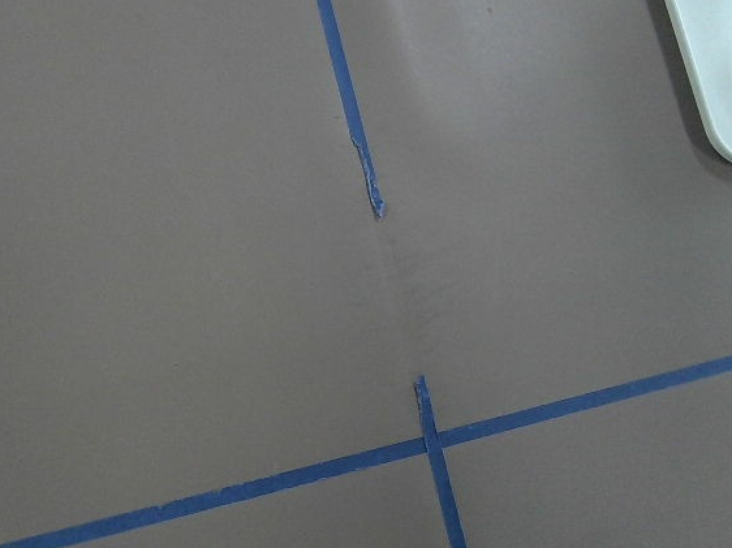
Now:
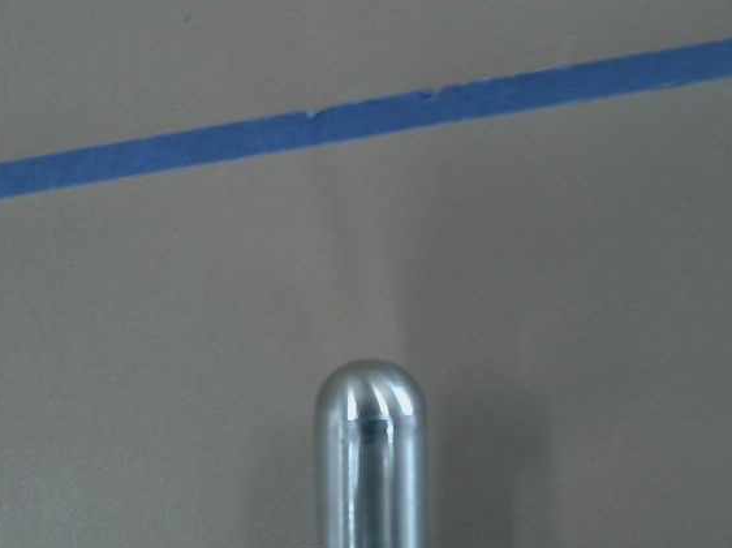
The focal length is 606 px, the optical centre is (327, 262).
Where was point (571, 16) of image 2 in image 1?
[279, 448]
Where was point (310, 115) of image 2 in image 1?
[160, 504]
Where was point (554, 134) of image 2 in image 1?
[277, 503]
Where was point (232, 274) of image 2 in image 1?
out of view
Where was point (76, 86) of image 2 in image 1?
[40, 500]
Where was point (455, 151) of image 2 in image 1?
[231, 516]
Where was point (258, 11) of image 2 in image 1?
[134, 456]
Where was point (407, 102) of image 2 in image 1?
[207, 494]
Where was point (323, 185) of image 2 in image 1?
[167, 539]
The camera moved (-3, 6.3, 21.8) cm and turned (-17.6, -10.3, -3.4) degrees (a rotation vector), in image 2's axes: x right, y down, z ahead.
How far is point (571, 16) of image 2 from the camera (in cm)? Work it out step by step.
Same point in image 1: (279, 448)
Lens distortion: small
With the camera's turn undone = (279, 448) rotated by (17.6, 10.3, 3.4) degrees = (384, 256)
Parallax in y = 256 - 16 = 240 px
Pixels from centre = 256 - 262 = -6 px
Depth = (focal length · move down - pixels from centre · move ahead) / parallax = (606 · 6.3 - (-6) · 21.8) / 240 = (3817.8 - (-130.8)) / 240 = 3948.6 / 240 = 16.5 cm
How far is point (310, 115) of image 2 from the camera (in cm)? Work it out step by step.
Same point in image 1: (160, 504)
Lens distortion: small
With the camera's turn undone = (160, 504) rotated by (17.6, 10.3, 3.4) degrees = (273, 296)
Parallax in y = 296 - 115 = 181 px
Pixels from centre = 296 - 262 = 34 px
Depth = (focal length · move down - pixels from centre · move ahead) / parallax = (606 · 6.3 - 34 · 21.8) / 181 = (3817.8 - 741.2) / 181 = 3076.6 / 181 = 17.0 cm
